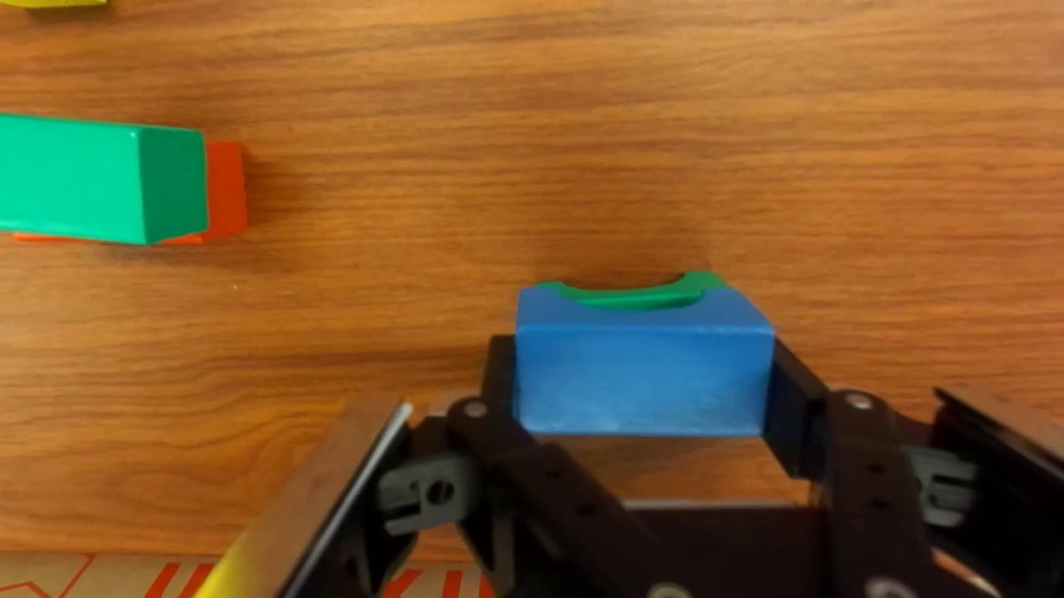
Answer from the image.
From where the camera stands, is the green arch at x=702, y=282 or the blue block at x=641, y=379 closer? The blue block.
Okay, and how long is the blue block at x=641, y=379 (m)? 0.063 meters.
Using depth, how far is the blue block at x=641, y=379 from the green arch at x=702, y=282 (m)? 0.053 meters.
